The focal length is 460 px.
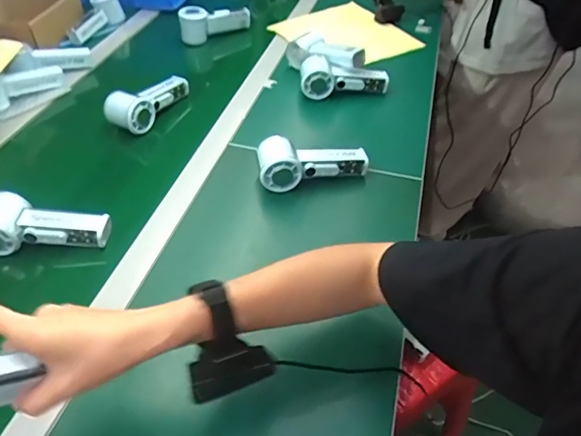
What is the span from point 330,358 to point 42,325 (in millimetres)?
285

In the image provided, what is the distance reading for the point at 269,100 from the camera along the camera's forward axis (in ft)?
3.127

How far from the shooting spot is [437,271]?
36.0 cm

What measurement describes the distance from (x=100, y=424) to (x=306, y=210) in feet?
1.228

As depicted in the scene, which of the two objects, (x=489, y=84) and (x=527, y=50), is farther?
(x=489, y=84)

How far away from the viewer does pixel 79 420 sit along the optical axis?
1.716ft

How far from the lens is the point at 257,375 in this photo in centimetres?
39.1

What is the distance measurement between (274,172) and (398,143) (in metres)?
0.569

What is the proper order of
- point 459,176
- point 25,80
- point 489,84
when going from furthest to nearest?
point 459,176 → point 489,84 → point 25,80

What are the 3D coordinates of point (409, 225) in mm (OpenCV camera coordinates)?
(179, 12, 699)

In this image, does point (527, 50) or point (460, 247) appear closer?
point (460, 247)

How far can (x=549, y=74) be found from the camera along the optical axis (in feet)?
3.344

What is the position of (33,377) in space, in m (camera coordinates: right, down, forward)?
(-0.187, 0.116, 0.336)

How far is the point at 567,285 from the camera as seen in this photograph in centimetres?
26.6

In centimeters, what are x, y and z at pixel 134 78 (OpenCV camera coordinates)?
(-38.6, -34.5, 114.7)

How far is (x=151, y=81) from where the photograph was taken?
3.718 ft

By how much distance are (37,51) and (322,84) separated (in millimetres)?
540

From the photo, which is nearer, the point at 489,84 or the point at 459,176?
the point at 489,84

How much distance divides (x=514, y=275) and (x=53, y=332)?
31.3 cm

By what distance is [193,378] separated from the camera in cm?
38.3

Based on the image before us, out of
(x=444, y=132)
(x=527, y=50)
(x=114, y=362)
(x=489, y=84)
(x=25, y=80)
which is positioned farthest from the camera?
(x=444, y=132)

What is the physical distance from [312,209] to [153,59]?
2.248 feet

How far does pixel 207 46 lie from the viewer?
103.5 centimetres
